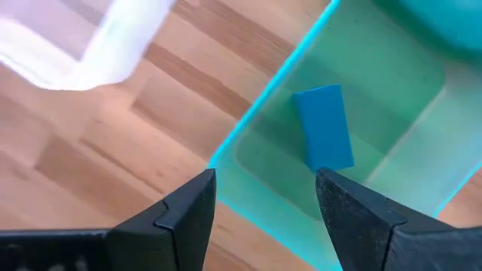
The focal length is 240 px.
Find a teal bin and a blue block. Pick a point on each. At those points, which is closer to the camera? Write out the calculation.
Teal bin: at (412, 86), depth ≈ 20.3 cm
Blue block: at (318, 102), depth ≈ 17.2 cm
Comparison: 17.2 < 20.3
Answer: blue block
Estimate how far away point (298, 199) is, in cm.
21.6
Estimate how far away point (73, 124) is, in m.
0.208
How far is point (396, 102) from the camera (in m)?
0.205
